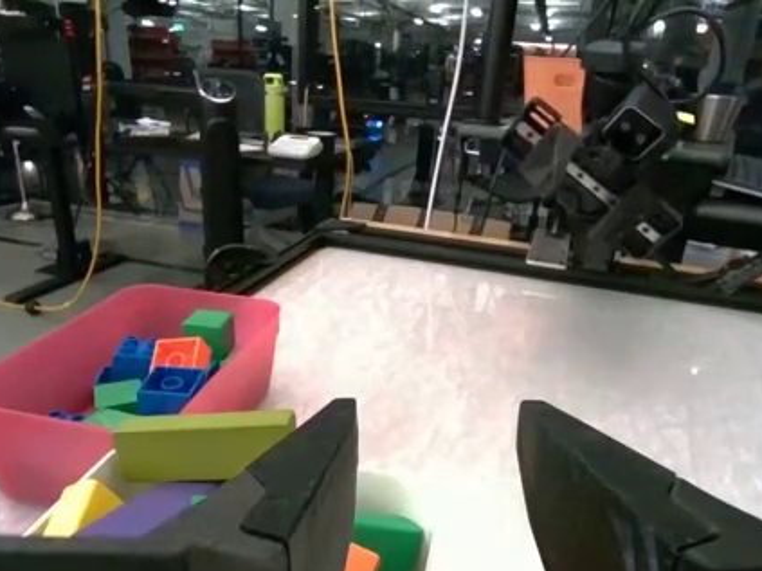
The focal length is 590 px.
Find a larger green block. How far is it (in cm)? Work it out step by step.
Position in the image: (208, 325)
Edge pixels: (184, 335), (233, 335)
Span in pixels = 233 − 184 = 49 px
Physical span ≈ 3.5 cm
Distance = focal length × physical span / span in pixels = 590 × 3.5 / 49 = 42.1 cm
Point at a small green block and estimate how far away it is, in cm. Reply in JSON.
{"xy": [388, 534], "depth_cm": 22.8}
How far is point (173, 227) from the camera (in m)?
3.367
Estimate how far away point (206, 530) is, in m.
0.061
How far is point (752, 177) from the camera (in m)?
0.951
